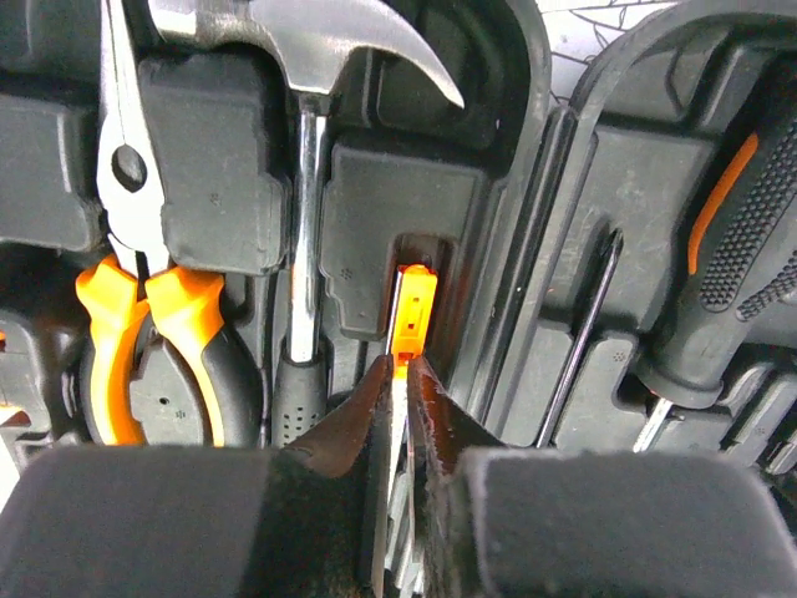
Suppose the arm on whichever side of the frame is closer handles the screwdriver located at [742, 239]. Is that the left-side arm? no
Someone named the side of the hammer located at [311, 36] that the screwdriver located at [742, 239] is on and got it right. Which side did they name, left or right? right
